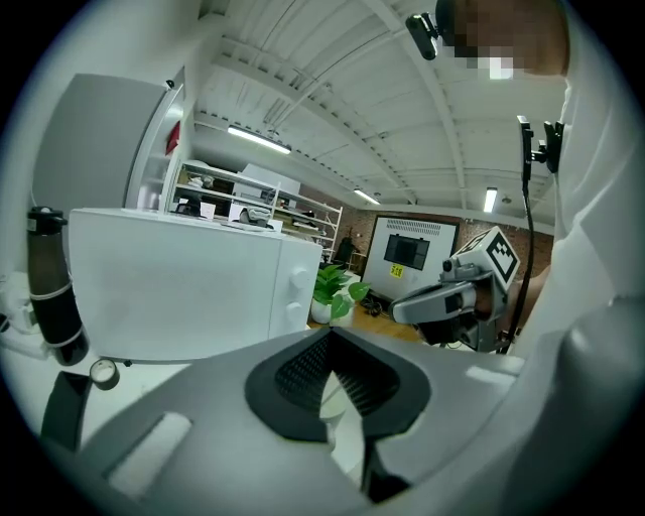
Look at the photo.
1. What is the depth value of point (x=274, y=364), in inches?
2.3 inches
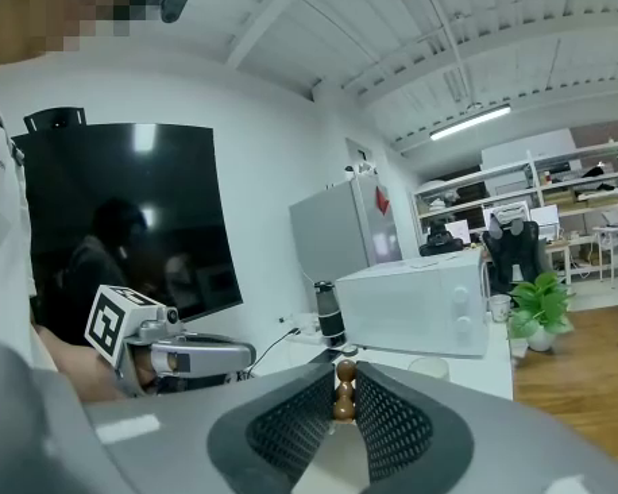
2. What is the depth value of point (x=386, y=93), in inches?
77.0 inches
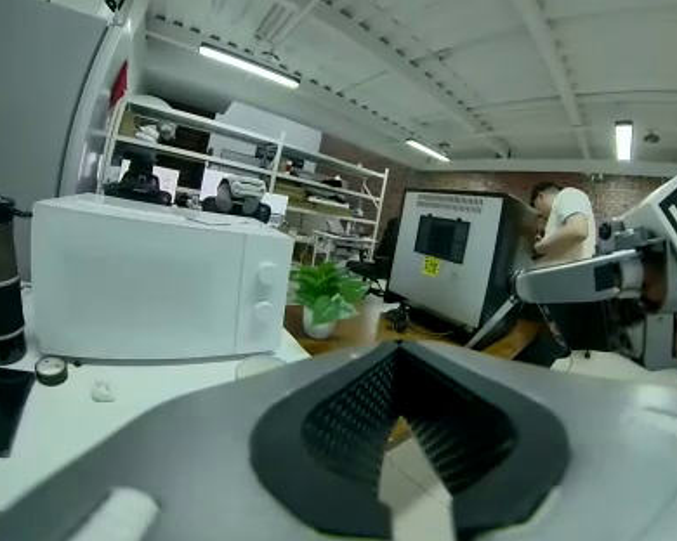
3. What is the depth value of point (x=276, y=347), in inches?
22.3 inches
